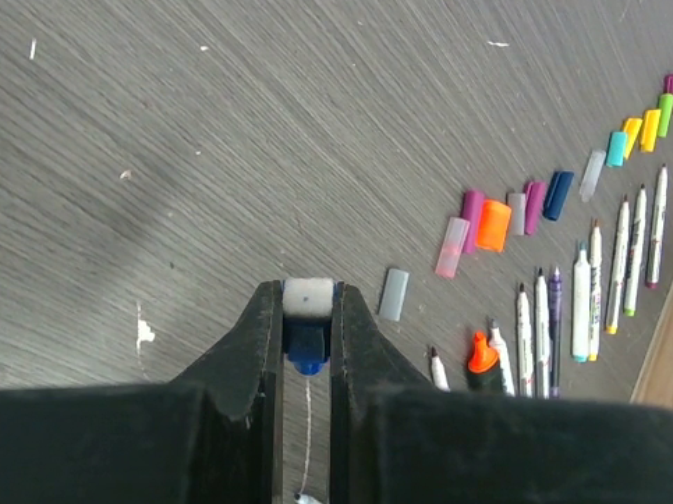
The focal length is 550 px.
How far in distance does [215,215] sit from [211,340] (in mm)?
60

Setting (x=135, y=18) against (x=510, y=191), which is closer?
(x=135, y=18)

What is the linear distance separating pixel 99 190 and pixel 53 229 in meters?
0.023

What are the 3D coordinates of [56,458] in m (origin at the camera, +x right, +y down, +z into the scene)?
(-0.016, 0.012, 0.031)

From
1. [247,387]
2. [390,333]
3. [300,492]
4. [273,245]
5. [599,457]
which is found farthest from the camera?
[390,333]

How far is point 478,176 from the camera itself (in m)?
0.375

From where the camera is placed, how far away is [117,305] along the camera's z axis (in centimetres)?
22.7

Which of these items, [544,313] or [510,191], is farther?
[544,313]

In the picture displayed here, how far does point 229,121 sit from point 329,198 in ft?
0.236

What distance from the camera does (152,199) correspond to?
22.9cm

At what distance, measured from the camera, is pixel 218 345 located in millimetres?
99

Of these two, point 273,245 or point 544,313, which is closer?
point 273,245

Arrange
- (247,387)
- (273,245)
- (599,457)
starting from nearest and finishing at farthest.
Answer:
1. (599,457)
2. (247,387)
3. (273,245)

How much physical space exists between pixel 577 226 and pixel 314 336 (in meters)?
0.414

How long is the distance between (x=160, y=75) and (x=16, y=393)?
21.3 centimetres

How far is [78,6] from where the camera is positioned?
7.77 inches

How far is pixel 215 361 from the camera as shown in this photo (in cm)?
9.1

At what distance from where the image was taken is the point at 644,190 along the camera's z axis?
54.7 centimetres

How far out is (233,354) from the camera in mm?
94

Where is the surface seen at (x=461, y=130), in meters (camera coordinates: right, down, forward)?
(0.081, -0.079, 0.356)

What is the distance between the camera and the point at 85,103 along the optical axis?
0.205m

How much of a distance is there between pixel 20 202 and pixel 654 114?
1.803ft

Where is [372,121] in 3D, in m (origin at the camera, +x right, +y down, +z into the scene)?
(0.020, -0.073, 0.304)
